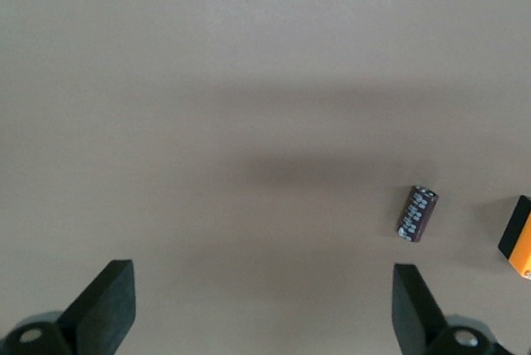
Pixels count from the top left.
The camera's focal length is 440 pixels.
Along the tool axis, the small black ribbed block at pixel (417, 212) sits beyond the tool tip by 34 cm.
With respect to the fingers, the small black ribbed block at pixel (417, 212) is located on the right.
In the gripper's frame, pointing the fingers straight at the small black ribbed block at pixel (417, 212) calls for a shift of 16 cm right and 10 cm down.
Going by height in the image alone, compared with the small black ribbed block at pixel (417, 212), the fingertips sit lower.
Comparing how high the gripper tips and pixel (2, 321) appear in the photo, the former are higher.
